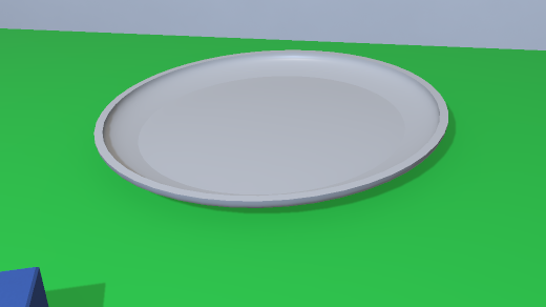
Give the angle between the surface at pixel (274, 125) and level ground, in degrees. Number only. 0
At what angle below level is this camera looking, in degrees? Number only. 28
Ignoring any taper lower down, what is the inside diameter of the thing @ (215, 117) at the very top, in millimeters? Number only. 151
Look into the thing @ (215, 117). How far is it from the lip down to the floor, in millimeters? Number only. 9
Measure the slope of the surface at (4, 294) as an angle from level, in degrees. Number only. 0
